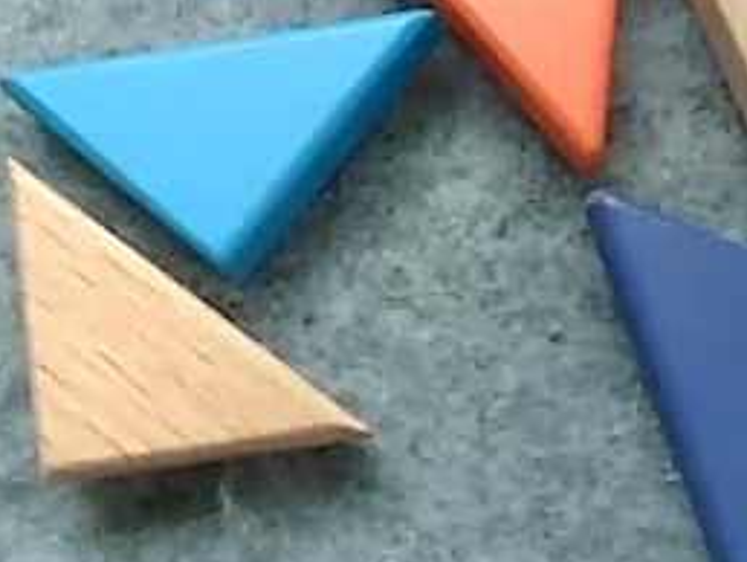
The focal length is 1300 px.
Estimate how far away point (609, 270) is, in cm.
13.0
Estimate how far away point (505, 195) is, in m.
0.14
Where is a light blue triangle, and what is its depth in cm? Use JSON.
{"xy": [227, 126], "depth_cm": 13.5}
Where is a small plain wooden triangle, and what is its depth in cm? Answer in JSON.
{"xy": [131, 340], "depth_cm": 13.4}
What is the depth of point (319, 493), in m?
0.14
